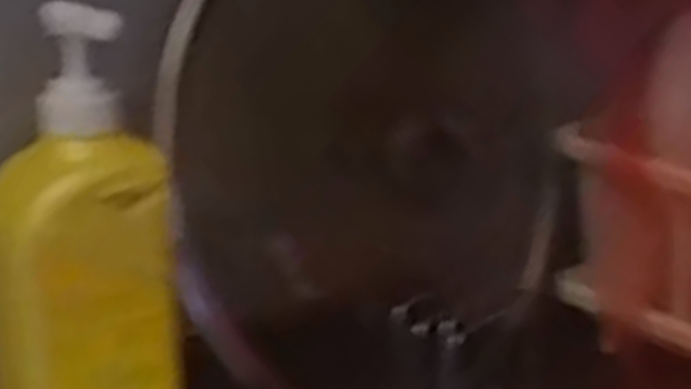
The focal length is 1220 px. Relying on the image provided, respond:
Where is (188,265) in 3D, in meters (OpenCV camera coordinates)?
(-0.084, 0.038, 0.653)

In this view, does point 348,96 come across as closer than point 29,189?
No

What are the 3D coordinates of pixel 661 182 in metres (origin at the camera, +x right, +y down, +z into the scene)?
(0.207, -0.008, 0.789)

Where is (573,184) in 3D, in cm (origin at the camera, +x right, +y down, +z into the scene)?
(16.1, -0.7, 85.5)

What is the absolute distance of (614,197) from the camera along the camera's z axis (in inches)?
32.71

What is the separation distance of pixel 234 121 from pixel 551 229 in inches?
9.98

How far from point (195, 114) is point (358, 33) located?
0.509 feet

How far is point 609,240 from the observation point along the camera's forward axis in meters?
0.862

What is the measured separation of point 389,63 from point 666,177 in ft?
0.692

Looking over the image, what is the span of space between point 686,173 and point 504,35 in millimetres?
149

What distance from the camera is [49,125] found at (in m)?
0.605

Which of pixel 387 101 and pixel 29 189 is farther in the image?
pixel 387 101

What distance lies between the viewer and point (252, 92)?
91.8 centimetres

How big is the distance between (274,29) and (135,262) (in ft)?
0.988

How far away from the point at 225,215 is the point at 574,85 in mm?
296

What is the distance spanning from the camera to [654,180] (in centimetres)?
79.2

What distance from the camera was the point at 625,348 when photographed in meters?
0.804

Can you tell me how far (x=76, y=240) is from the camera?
0.597 meters

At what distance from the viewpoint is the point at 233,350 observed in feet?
2.209

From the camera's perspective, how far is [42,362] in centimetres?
61.2
